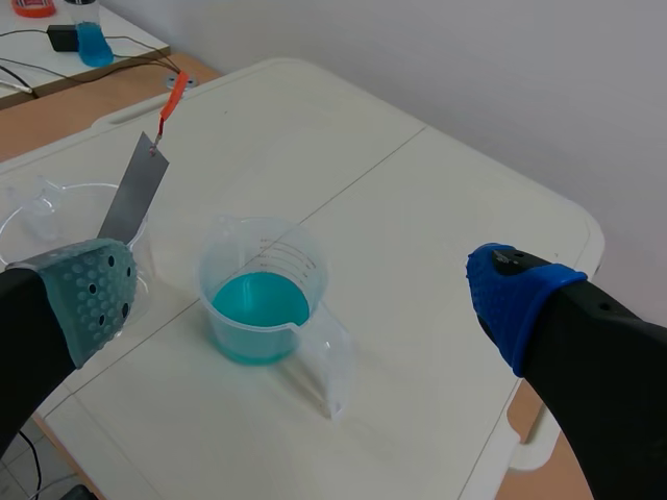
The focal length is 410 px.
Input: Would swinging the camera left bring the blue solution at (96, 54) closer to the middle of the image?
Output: yes
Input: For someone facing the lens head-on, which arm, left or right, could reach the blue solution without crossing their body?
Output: right
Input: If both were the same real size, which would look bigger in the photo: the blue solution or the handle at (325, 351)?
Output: the handle
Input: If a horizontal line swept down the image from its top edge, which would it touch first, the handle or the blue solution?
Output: the blue solution
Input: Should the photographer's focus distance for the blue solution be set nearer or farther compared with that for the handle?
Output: farther
